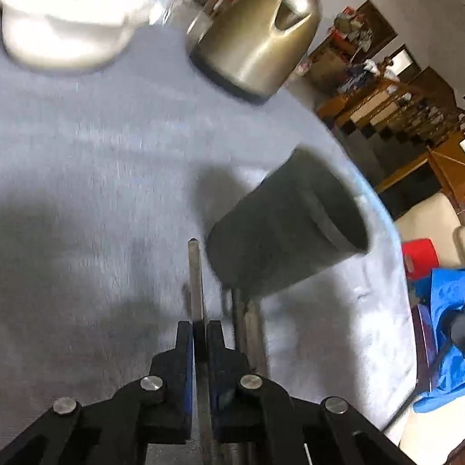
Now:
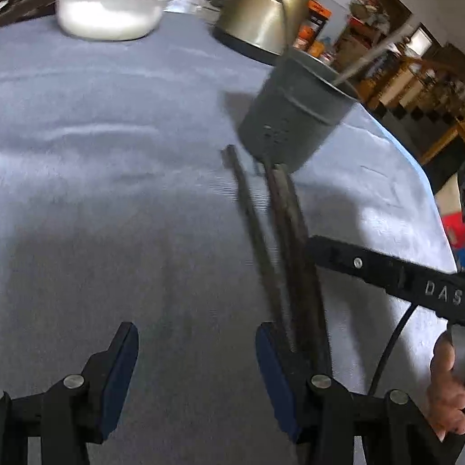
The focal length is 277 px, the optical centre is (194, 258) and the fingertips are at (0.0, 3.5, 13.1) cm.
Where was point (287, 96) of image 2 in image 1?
[273, 229]
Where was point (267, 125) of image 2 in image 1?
[244, 251]
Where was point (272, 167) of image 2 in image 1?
[243, 309]
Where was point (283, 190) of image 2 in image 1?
[252, 343]
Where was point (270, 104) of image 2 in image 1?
[251, 231]
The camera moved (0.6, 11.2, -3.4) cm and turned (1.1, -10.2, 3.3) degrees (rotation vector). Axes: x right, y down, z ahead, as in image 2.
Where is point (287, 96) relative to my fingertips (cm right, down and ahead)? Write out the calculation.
Match in image 1: (273, 229)
Lens distortion: too large to triangulate
Depth ≈ 17.1 cm
Right of the camera ≈ 6.8 cm
Down from the camera ≈ -12.0 cm
Offset = (right, down, depth) - fingertips = (6.8, -12.0, 17.1) - (0.0, 3.5, 13.1) = (6.8, -15.5, 4.0) cm
If I closed now, would that point be between the fingertips? no
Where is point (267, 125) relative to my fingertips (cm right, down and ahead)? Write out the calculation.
Match in image 1: (244, 251)
Lens distortion: too large to triangulate
Depth ≈ 19.9 cm
Right of the camera ≈ 5.9 cm
Down from the camera ≈ -10.7 cm
Offset = (right, down, depth) - fingertips = (5.9, -10.7, 19.9) - (0.0, 3.5, 13.1) = (5.9, -14.2, 6.8) cm
If I closed now, would that point be between the fingertips? no
